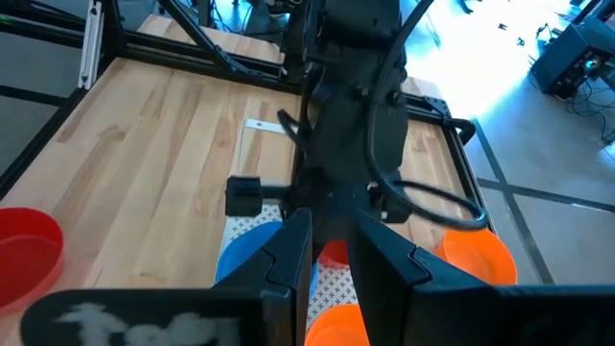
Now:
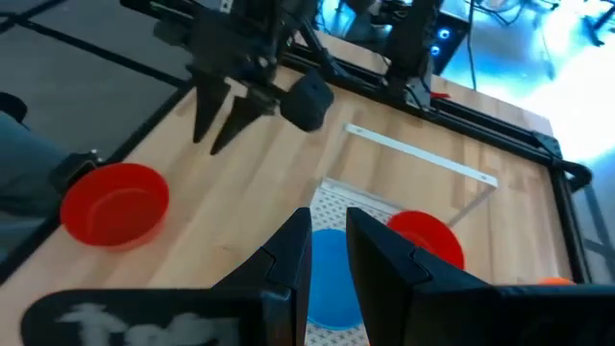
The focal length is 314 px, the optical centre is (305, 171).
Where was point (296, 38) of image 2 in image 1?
[183, 38]
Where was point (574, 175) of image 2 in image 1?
[461, 129]
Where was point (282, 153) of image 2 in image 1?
[191, 160]
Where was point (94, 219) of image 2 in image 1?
out of view
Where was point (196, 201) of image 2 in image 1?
[101, 232]
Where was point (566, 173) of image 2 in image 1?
[456, 129]
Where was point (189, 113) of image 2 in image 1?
[76, 136]
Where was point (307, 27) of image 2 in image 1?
[192, 25]
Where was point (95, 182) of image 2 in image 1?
out of view
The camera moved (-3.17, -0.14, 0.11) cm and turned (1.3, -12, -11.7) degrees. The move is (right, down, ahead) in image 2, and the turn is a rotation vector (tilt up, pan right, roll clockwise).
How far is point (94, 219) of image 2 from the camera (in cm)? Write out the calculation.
In image 1: out of view, so can't triangulate
Depth ≈ 40.1 cm
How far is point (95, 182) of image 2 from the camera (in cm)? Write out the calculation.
In image 1: out of view, so can't triangulate
Depth ≈ 40.0 cm
